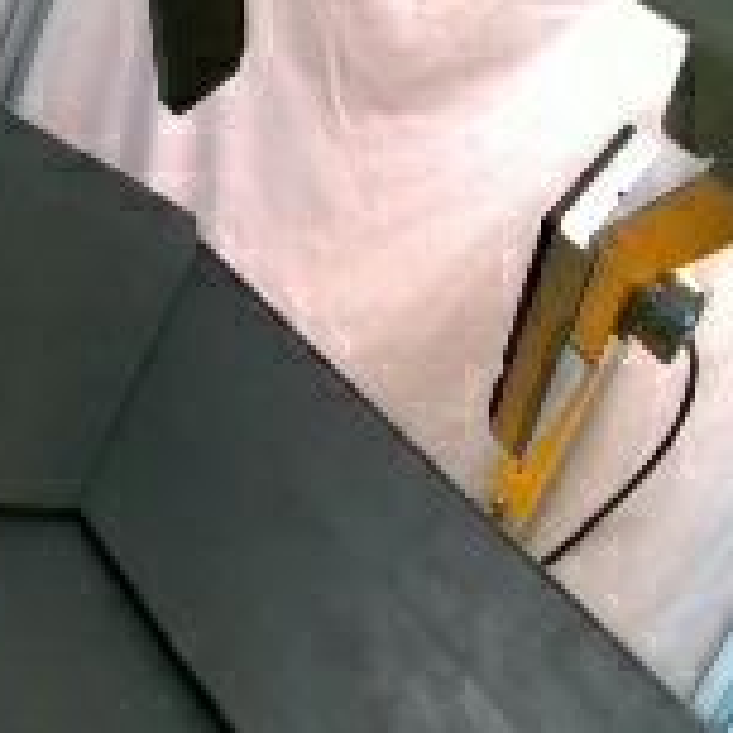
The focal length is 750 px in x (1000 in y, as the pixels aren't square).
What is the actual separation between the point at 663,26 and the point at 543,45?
98mm

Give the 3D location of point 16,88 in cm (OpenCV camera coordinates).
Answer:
(-45.7, -27.3, 93.9)

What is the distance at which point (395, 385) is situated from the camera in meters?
0.67

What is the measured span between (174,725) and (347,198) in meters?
0.44

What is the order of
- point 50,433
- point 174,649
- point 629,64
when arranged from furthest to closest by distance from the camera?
point 629,64
point 50,433
point 174,649

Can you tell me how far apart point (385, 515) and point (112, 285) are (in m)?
0.24

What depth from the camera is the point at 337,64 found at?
771mm

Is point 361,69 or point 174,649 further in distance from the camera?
point 361,69

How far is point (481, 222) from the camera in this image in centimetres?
67.0

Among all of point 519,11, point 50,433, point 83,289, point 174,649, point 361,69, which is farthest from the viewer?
point 361,69

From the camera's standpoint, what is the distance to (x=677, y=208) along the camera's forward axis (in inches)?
3.96

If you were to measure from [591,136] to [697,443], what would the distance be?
21.0 centimetres

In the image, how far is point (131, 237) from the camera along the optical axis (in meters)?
0.58

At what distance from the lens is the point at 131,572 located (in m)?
0.48

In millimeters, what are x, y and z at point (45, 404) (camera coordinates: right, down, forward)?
(-217, 19, 488)

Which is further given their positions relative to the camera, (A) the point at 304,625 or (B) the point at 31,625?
(A) the point at 304,625

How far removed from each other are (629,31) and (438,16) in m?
0.18

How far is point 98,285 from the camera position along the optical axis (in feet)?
1.78

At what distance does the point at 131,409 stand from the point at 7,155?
16.1 centimetres

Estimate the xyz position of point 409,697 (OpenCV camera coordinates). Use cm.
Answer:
(2.5, 14.7, 44.8)

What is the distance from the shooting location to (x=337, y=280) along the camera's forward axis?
723mm

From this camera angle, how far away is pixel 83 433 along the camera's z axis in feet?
1.69
